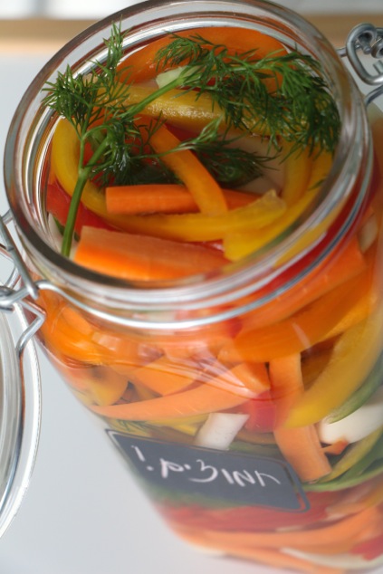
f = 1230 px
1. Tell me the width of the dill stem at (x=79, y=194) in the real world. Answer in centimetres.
0.3 cm
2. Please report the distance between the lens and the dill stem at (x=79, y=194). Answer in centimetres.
36.9 cm
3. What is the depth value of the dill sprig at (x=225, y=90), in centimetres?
38.7 cm
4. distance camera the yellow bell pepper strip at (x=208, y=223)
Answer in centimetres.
35.2 cm
